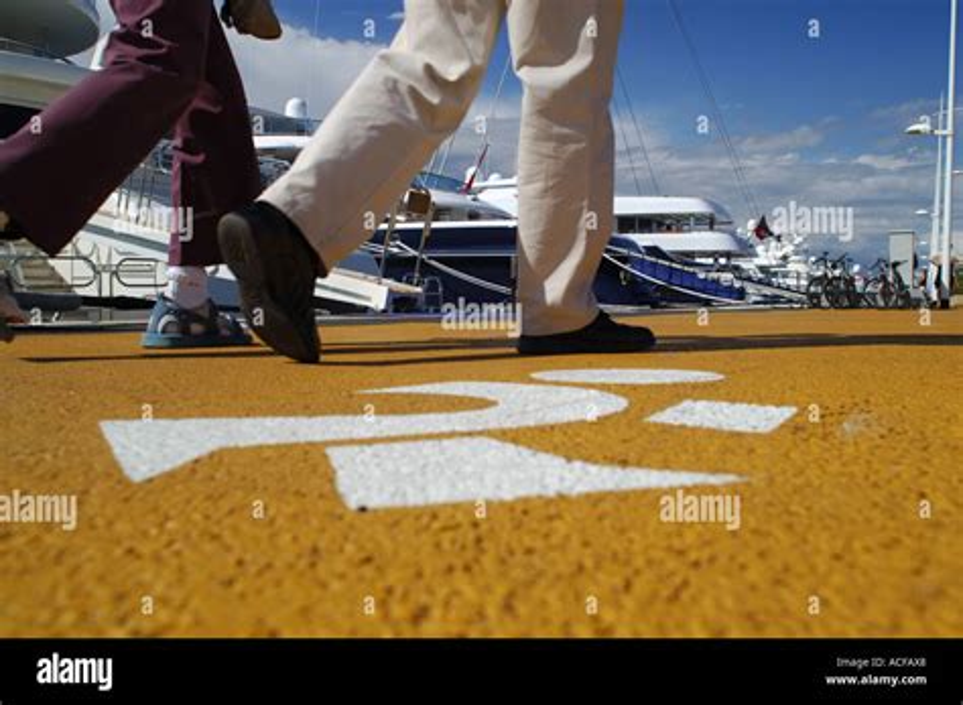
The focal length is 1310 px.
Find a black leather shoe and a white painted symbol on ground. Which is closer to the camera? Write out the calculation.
Black leather shoe: at (273, 277), depth: about 209.4 cm
White painted symbol on ground: at (456, 456), depth: about 140.1 cm
Depths: 140.1 < 209.4
Closer to the camera: white painted symbol on ground
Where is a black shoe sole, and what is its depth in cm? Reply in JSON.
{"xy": [261, 297], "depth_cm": 210.4}
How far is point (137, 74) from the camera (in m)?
2.281
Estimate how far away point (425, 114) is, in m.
2.136
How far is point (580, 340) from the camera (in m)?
2.468
